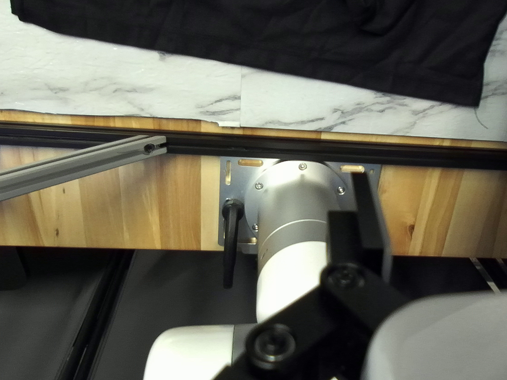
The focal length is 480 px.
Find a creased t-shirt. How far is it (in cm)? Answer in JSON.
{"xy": [367, 11], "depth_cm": 46.0}
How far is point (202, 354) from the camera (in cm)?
30.2
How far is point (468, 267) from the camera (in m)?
0.659
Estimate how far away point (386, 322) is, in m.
0.080
